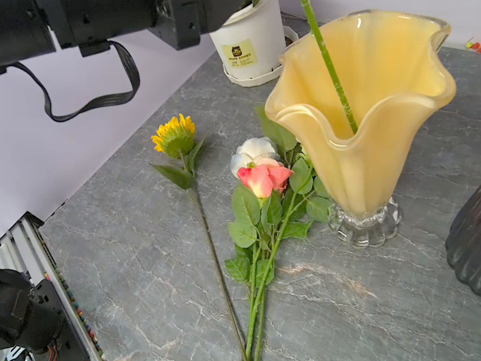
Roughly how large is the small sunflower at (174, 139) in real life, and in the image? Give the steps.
True size ≈ 8.2 cm
Edges: (157, 151), (194, 126)
Apparent size = sqrt((194 - 157)^2 + (151 - 126)^2) = 45 px
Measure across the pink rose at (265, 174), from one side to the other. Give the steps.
True size ≈ 5.2 cm
Edges: (251, 190), (277, 162)
Apparent size = sqrt((277 - 251)^2 + (190 - 162)^2) = 38 px
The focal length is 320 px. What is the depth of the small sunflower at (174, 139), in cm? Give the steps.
Distance from the camera = focal length * true size / apparent size = 320 * 8.2 / 45 = 58.3 cm
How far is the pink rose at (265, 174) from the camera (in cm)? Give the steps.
Distance from the camera = focal length * true size / apparent size = 320 * 5.2 / 38 = 43.8 cm
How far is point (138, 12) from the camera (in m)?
0.148
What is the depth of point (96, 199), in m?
0.661
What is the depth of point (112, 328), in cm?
49.1
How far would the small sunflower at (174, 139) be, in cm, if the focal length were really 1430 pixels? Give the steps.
Distance from the camera = focal length * true size / apparent size = 1430 * 8.2 / 45 = 260.6 cm
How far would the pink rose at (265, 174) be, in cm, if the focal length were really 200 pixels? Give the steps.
Distance from the camera = focal length * true size / apparent size = 200 * 5.2 / 38 = 27.4 cm
